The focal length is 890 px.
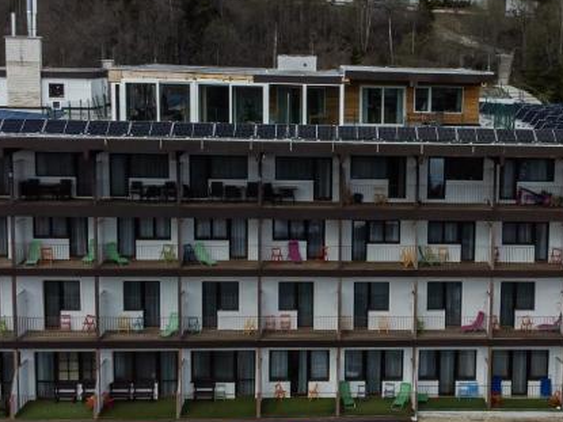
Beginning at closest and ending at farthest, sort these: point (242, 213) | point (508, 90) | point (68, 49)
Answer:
1. point (242, 213)
2. point (508, 90)
3. point (68, 49)

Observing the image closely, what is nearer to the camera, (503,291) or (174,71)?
(503,291)

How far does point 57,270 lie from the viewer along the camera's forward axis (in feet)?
108

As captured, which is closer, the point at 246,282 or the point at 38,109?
the point at 246,282

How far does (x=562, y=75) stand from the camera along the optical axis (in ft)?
214

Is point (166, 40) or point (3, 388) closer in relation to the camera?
point (3, 388)

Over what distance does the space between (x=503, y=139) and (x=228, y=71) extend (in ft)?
51.2

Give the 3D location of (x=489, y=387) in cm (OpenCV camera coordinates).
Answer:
(775, 661, 3279)

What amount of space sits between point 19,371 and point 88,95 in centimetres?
1713

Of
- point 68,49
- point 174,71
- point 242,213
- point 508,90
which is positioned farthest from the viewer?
point 68,49

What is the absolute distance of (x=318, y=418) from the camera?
31.7 meters

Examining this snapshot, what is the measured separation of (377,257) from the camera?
33.4 metres

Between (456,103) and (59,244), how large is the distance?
17.3m

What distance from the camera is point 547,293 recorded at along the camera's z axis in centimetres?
3284

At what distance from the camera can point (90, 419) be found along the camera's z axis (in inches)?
1274

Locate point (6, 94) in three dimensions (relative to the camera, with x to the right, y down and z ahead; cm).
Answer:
(-1348, -590, 4746)

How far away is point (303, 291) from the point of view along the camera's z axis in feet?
110

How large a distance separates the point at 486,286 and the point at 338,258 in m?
5.71

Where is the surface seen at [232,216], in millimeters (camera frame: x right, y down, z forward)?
(-1632, 173, 32413)

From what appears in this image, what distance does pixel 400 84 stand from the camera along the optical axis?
38735 mm

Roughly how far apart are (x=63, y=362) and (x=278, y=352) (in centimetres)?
771

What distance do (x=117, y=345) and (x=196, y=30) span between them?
52.5 meters

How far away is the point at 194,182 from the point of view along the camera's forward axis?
33811mm
